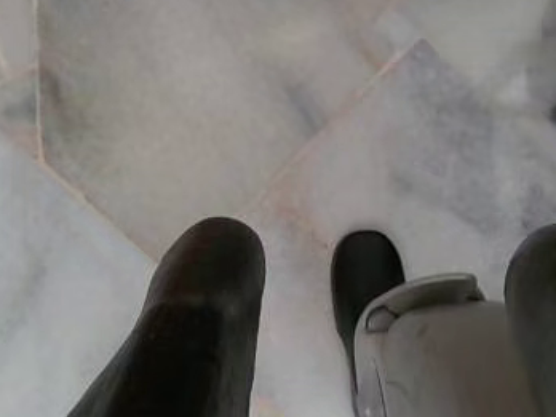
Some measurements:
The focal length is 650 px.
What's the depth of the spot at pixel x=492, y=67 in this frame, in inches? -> 25.1 in
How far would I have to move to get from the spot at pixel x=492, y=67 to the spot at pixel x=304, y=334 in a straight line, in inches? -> 12.7 in
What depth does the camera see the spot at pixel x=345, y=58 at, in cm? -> 64.3 cm
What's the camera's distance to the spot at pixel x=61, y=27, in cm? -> 65.8 cm
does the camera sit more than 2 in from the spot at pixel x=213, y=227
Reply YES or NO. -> YES
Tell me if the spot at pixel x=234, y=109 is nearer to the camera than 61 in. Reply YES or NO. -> YES
